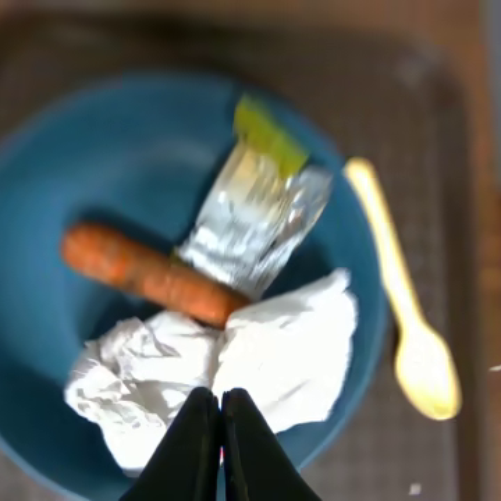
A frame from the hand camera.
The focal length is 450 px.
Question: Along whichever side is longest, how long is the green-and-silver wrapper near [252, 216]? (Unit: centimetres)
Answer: 8

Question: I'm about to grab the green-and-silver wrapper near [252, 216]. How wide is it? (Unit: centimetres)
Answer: 6

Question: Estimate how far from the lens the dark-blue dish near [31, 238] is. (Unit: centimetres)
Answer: 23

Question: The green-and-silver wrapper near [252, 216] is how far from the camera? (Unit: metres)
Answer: 0.24

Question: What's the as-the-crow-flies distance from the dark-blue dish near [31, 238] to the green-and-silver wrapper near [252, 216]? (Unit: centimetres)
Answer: 12

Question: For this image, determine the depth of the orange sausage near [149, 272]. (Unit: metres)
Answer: 0.23

